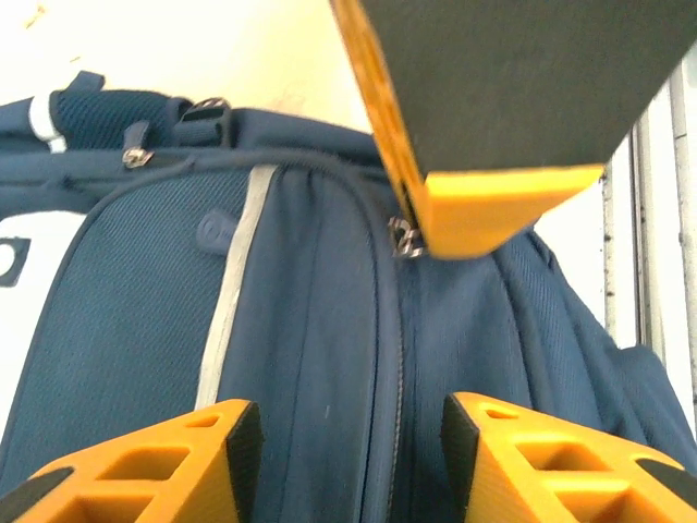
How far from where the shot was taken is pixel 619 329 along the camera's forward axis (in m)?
0.219

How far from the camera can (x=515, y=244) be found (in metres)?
0.129

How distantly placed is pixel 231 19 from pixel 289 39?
0.056 metres

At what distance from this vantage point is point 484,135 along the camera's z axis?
7.0 cm

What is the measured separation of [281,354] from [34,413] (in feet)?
0.297

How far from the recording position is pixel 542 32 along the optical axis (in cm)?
6.1

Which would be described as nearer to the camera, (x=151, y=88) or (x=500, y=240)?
(x=500, y=240)

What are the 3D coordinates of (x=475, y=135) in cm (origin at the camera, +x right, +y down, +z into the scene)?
(2.1, -2.1, 7.0)

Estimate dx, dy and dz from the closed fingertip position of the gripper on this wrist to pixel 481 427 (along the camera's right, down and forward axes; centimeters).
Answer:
(2.2, -0.6, -2.0)

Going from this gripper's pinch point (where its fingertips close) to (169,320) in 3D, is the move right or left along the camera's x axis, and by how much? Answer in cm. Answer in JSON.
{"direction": "left", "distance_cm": 6.0}

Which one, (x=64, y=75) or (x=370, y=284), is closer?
(x=370, y=284)

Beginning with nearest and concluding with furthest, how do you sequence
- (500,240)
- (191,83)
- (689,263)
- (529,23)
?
1. (529,23)
2. (500,240)
3. (689,263)
4. (191,83)

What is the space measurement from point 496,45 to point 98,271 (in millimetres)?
150

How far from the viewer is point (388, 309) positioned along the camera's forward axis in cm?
11.4

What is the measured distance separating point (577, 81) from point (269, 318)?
3.86 inches

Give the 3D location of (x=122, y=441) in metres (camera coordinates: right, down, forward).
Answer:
(-0.038, 0.031, 0.072)

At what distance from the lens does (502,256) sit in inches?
4.93

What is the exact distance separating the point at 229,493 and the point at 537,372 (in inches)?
3.21

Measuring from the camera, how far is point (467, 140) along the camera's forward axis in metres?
0.070

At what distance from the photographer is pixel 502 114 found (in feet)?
0.222

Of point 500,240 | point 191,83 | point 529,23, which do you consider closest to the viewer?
point 529,23

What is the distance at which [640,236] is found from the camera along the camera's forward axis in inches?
9.15

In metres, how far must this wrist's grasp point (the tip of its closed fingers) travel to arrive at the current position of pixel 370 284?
0.037

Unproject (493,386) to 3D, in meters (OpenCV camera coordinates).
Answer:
(0.039, 0.033, 0.111)

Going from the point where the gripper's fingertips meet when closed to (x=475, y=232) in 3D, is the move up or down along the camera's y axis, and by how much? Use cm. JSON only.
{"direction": "up", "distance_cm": 4.1}

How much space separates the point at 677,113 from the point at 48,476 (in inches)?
12.68
